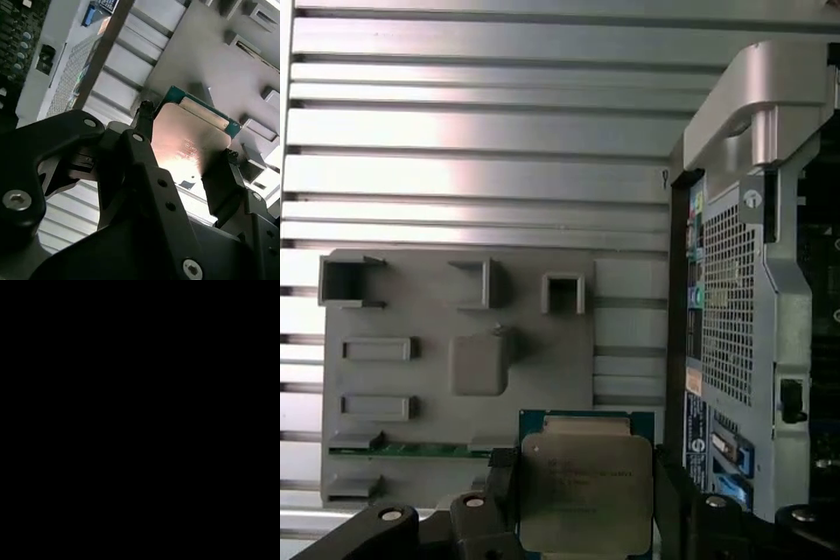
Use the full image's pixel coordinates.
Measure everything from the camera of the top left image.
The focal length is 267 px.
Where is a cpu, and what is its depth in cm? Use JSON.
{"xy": [185, 136], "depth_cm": 14.1}
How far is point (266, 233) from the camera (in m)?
0.091
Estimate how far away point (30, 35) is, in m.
0.305
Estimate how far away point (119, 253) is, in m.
0.067
